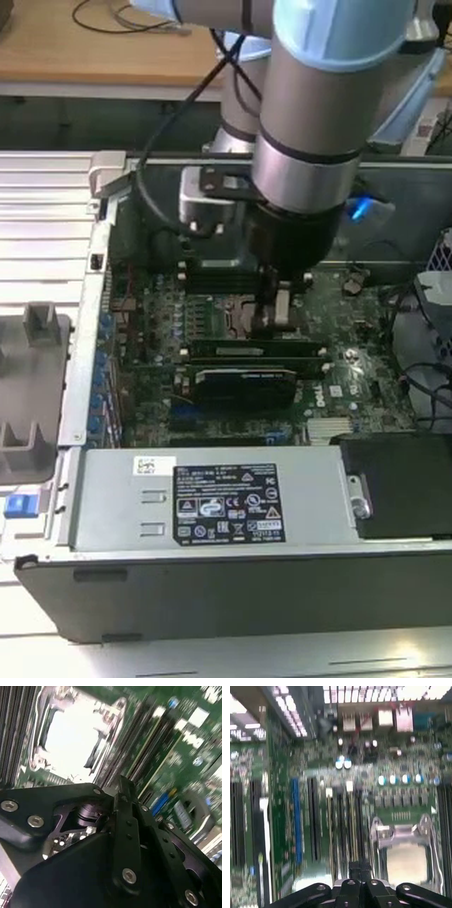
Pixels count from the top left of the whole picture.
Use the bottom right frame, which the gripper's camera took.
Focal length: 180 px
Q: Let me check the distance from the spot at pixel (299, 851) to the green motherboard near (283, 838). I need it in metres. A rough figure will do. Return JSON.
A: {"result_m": 0.05}
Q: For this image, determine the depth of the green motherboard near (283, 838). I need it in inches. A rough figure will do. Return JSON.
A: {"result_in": 6}
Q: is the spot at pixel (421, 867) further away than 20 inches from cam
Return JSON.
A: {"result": false}
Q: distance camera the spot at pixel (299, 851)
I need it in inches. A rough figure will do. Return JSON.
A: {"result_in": 8}
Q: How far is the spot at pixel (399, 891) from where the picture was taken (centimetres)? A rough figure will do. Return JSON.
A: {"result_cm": 10}
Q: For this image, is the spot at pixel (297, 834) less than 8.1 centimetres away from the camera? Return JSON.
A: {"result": false}
